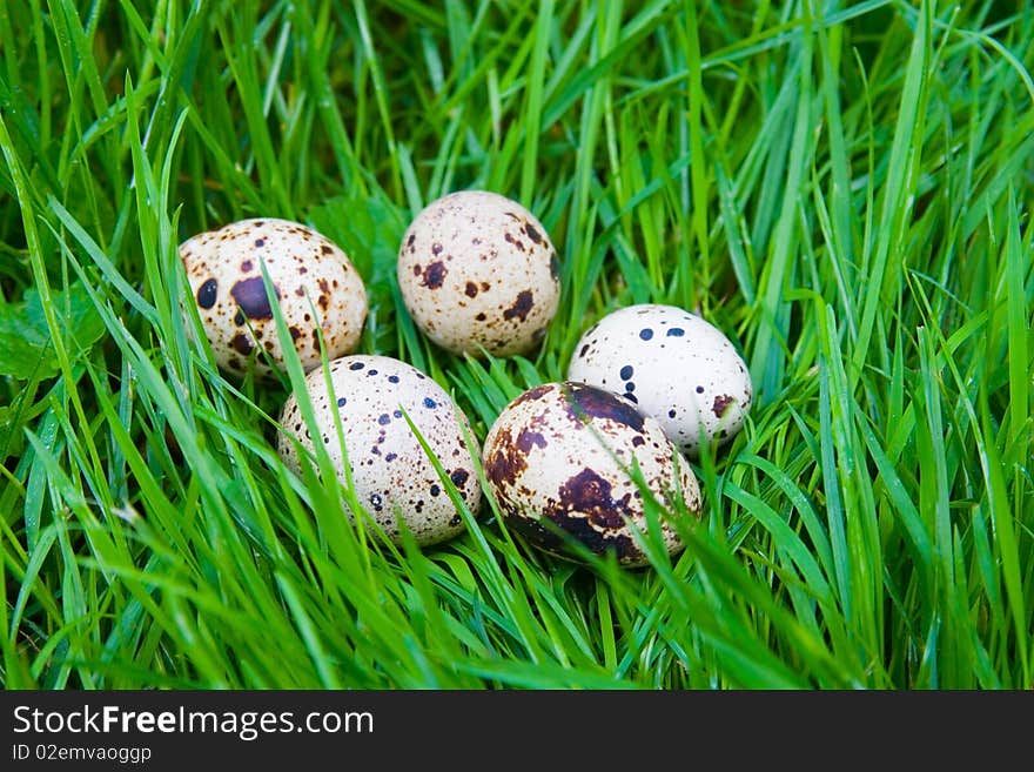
Looking at the speckled egg seen at (583, 471) and the point at (783, 89), the one further back is the point at (783, 89).
Looking at the point at (294, 272) and the point at (491, 72), the one further back is the point at (491, 72).
Along the camera's viewing axis, the point at (477, 471) is 21 cm out.
